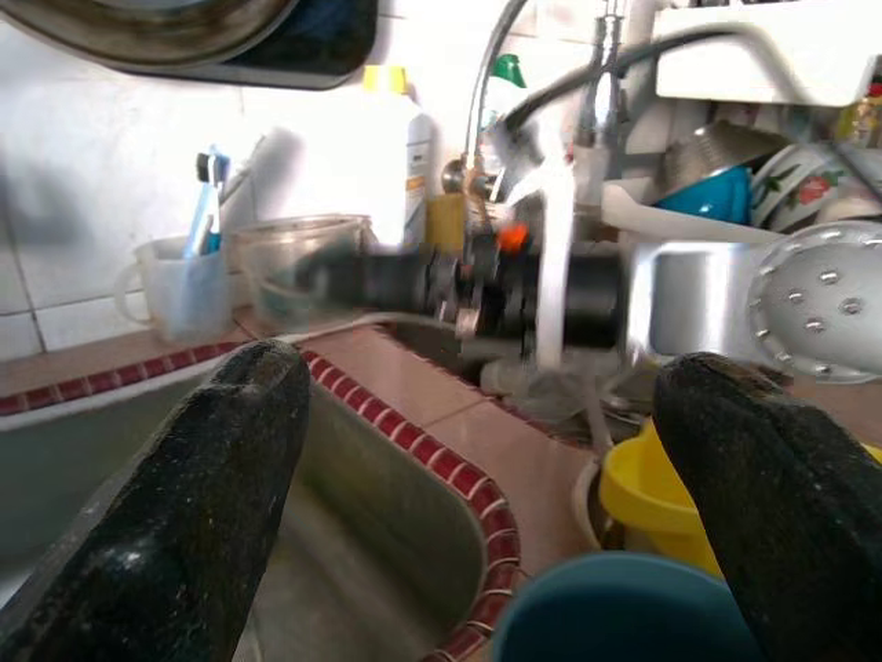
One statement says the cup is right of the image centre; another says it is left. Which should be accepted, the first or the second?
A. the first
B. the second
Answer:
B.
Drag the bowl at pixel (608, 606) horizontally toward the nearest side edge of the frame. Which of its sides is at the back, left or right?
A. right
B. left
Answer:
B.
